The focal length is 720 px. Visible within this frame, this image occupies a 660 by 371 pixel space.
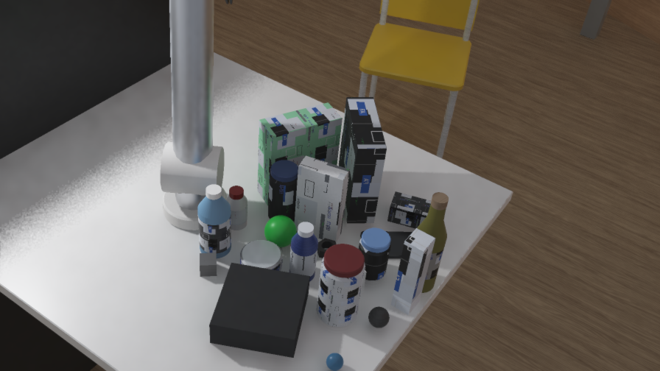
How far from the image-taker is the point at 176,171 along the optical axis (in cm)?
143.4

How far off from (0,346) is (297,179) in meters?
1.012

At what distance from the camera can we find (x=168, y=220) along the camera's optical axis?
4.981ft

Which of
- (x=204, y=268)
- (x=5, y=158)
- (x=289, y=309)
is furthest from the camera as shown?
(x=5, y=158)

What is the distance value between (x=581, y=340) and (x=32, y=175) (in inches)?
76.02

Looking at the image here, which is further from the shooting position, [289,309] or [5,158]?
[5,158]

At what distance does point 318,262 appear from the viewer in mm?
1473

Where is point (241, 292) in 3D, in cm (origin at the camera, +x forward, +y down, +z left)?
(132.6, 19.8, 16.4)

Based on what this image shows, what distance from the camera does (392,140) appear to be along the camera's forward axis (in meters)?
1.805

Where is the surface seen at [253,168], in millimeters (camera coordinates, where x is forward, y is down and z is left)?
(1677, -39, 178)

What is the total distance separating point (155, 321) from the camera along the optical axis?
4.357 ft

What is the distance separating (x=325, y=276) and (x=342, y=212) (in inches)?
9.49

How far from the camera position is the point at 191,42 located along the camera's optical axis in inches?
51.37

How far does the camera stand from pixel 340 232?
5.030ft

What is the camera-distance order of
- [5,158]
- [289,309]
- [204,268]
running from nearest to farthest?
1. [289,309]
2. [204,268]
3. [5,158]

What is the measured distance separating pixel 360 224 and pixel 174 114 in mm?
465

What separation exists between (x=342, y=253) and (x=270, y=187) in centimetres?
27.7

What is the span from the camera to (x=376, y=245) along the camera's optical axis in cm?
138.5

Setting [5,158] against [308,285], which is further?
[5,158]

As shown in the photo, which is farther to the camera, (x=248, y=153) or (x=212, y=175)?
(x=248, y=153)

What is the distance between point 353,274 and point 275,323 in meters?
0.167

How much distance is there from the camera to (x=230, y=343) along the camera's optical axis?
1.292 m

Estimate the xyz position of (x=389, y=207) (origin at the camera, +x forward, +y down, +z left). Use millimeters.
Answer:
(1615, 51, -134)
